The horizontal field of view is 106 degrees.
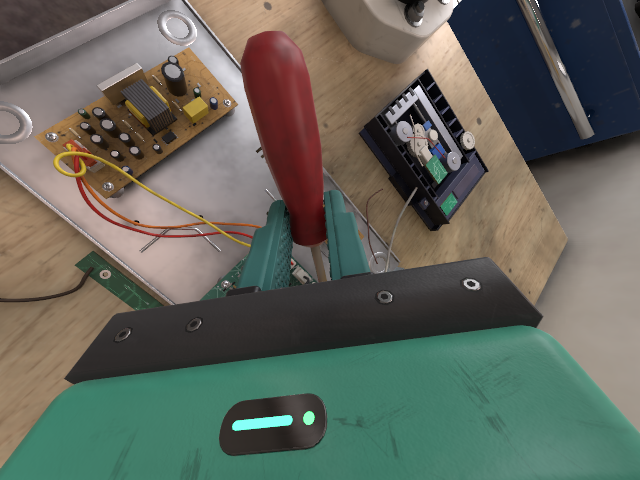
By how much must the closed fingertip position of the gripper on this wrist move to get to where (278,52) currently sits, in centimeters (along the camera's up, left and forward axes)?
(5.3, 0.9, -5.9)

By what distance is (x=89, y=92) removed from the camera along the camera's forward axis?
7.71 inches

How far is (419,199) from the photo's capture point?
0.32 meters

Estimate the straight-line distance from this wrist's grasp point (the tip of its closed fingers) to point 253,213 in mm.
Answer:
110

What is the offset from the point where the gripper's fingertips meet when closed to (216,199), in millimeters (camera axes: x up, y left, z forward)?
(19, 92, 79)

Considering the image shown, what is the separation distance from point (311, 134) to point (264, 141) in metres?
0.02

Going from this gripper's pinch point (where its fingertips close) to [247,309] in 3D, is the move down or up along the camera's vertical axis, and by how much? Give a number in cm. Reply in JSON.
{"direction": "down", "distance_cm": 3.8}

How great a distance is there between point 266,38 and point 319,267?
0.12m

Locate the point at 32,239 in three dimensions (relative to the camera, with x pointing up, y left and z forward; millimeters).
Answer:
(0, 221, 184)

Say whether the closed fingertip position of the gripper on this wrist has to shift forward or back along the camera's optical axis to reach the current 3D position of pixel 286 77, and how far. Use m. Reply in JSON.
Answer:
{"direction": "back", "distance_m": 0.056}

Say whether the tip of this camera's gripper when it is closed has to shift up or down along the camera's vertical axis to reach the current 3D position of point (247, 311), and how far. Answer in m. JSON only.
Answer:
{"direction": "down", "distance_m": 0.039}

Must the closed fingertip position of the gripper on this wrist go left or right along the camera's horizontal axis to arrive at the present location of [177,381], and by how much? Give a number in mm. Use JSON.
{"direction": "left", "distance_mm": 23}

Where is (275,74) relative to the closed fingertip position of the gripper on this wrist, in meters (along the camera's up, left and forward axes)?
(0.046, 0.010, -0.056)

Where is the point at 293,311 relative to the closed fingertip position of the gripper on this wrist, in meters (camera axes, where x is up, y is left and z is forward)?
(-0.038, -0.001, -0.090)

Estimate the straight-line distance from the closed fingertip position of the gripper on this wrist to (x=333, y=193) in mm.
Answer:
21

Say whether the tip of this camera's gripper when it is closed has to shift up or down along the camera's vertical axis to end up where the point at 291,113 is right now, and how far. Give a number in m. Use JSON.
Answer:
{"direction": "up", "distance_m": 0.034}

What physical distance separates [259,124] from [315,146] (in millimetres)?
27

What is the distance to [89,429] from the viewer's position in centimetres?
4.7

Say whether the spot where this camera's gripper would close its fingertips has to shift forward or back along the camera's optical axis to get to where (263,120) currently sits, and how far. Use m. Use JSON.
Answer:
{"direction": "back", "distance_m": 0.047}

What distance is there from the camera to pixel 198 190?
0.737 ft
